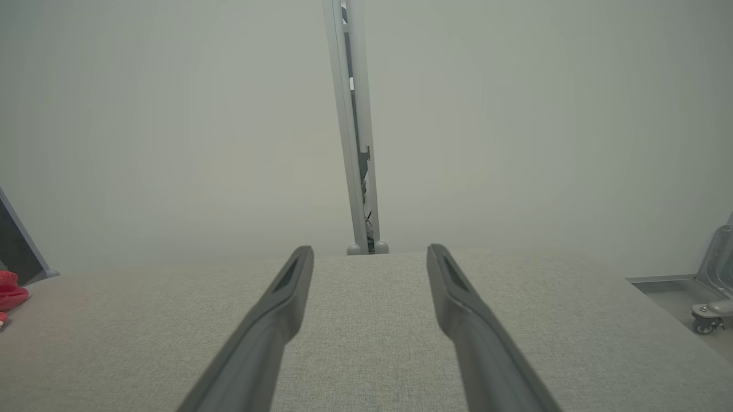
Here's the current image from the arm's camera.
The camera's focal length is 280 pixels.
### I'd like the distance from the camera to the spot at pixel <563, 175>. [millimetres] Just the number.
683

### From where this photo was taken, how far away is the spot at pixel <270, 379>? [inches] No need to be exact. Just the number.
3

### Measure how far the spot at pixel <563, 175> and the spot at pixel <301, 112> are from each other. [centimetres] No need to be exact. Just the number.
65

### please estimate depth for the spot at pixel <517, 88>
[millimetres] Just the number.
616

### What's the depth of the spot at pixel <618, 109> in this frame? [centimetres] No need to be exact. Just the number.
61

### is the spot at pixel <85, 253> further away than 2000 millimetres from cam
nope

